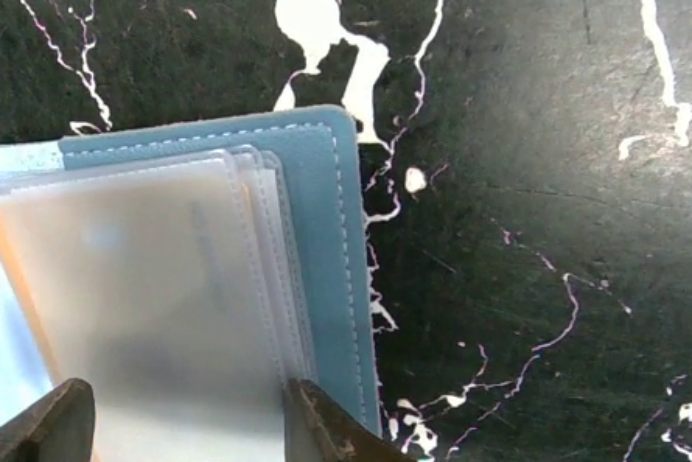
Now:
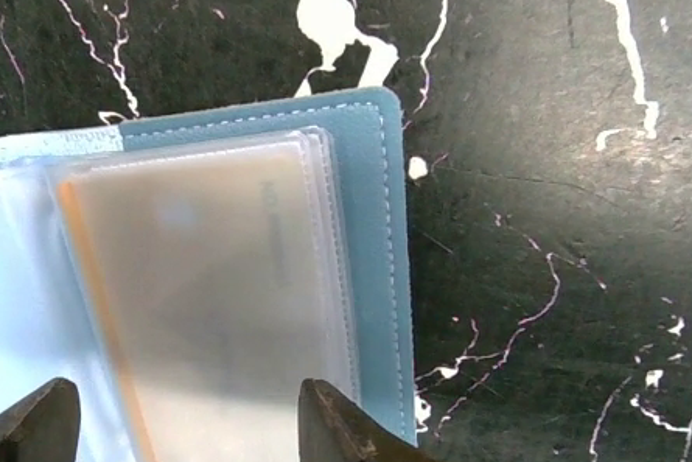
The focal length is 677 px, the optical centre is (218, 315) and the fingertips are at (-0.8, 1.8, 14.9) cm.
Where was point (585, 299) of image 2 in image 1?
[608, 324]
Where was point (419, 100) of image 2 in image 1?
[414, 105]
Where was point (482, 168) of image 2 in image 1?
[488, 180]
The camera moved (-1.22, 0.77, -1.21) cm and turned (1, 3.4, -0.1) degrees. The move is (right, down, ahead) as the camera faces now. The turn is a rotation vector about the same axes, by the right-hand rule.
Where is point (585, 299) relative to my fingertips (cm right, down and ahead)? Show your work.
In image 1: (608, 324)
Lens distortion: small
With the camera's turn undone = (608, 324) rotated by (-1, -3.4, 0.1) degrees = (556, 336)
Parallax in y = 336 - 299 = 37 px
Pixels from centre = 336 - 315 = 21 px
Depth = (focal length · move down - pixels from centre · move ahead) / parallax = (677 · 0.77 - 21 · (-1.21)) / 37 = (521.29 - (-25.41)) / 37 = 546.7 / 37 = 14.8 cm
Right of the camera = (x - centre x) · depth / focal length = (585 - 218) · 14.8 / 677 = 8.0 cm
Down from the camera = (y - centre y) · depth / focal length = (299 - 315) · 14.8 / 677 = -0.3 cm
Offset = (right, down, depth) - fingertips = (8.0, -0.3, 14.8) - (-0.8, 1.8, 14.9) = (8.8, -2.1, -0.1) cm
Between the fingers? no
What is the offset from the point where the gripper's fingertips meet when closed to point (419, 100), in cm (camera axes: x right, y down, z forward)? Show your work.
In image 1: (414, 105)
Lens distortion: small
With the camera's turn undone = (414, 105) rotated by (-1, -3.4, 0.1) degrees = (371, 121)
Parallax in x = 371 - 419 = -48 px
Pixels from centre = 371 - 218 = 153 px
Depth = (focal length · move right - pixels from centre · move ahead) / parallax = (677 · (-1.22) - 153 · (-1.21)) / (-48) = (-825.94 - (-185.13)) / (-48) = -640.81 / (-48) = 13.4 cm
Right of the camera = (x - centre x) · depth / focal length = (419 - 218) · 13.4 / 677 = 4.0 cm
Down from the camera = (y - centre y) · depth / focal length = (100 - 315) · 13.4 / 677 = -4.3 cm
Offset = (right, down, depth) - fingertips = (4.0, -4.3, 13.4) - (-0.8, 1.8, 14.9) = (4.8, -6.1, -1.5) cm
Between the fingers? no
